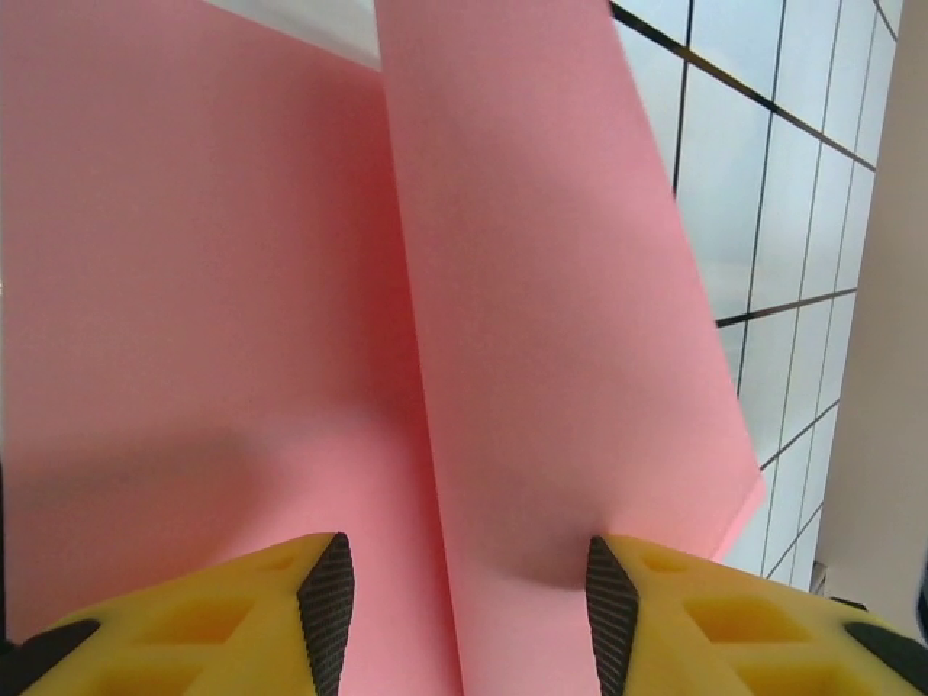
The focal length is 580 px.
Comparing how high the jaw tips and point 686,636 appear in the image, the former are higher.
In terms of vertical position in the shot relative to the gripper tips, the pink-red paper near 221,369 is further up.
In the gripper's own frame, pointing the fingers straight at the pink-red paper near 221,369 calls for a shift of 4.1 cm to the left and 2.8 cm up.
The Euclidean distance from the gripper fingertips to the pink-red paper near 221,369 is 5.2 cm.
